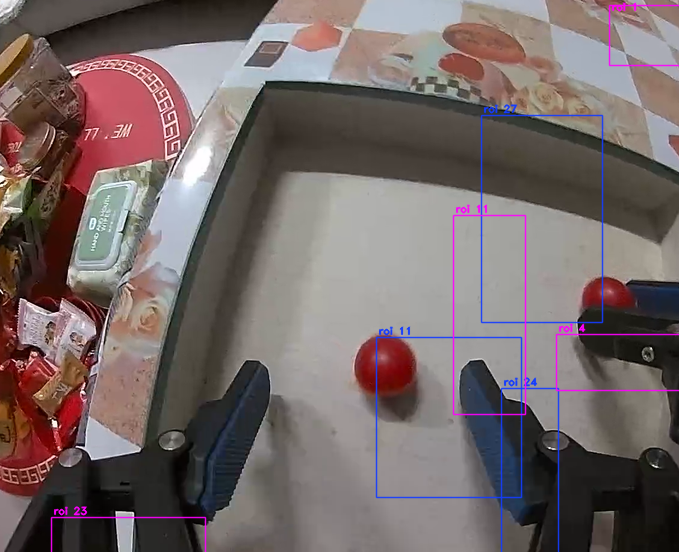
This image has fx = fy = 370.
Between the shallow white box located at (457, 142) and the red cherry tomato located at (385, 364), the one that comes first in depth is the red cherry tomato.
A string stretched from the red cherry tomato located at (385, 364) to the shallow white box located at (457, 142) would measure 100 millimetres.
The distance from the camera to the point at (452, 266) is 144 millimetres.
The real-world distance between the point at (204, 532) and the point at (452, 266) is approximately 152 millimetres.
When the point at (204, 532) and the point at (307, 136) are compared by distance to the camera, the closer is the point at (204, 532).
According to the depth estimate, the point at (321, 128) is 160 millimetres from the camera.
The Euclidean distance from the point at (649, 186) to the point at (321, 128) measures 161 millimetres.
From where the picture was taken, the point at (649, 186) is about 127 millimetres away.
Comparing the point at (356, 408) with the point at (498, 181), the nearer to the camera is the point at (356, 408).
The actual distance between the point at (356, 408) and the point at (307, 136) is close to 121 millimetres.
